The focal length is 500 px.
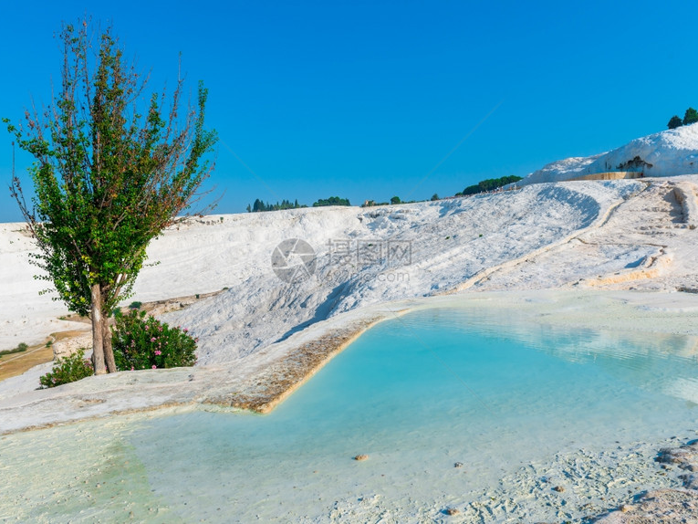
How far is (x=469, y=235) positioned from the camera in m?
22.7

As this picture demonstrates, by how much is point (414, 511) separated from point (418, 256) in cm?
1751

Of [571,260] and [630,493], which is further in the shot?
[571,260]

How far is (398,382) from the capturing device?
251 inches

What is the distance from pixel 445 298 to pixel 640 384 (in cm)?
662

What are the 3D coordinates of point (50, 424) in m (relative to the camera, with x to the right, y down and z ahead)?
(-3.22, 1.75, 5.33)

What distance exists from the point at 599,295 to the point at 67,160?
11041mm

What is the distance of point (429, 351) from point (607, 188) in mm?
21861

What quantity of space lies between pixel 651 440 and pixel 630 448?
11.3 inches

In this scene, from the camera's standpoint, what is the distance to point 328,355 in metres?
7.59

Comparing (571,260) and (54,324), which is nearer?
(571,260)

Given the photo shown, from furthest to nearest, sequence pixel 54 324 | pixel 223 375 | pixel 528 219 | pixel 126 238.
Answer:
1. pixel 54 324
2. pixel 528 219
3. pixel 126 238
4. pixel 223 375

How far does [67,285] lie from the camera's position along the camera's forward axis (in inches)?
340

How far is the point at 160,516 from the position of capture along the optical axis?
11.5 feet

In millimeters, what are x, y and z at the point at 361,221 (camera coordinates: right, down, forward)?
(976, -3126, 38424)

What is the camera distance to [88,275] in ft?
26.9

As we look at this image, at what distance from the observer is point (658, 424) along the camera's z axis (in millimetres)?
4630

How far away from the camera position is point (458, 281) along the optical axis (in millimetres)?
15447

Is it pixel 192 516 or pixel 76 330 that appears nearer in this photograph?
pixel 192 516

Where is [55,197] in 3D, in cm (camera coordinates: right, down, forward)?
(-468, -102, 786)

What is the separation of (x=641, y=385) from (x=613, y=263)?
10.5 meters

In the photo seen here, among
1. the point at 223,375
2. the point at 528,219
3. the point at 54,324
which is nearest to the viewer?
the point at 223,375

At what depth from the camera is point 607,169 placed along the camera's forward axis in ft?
158
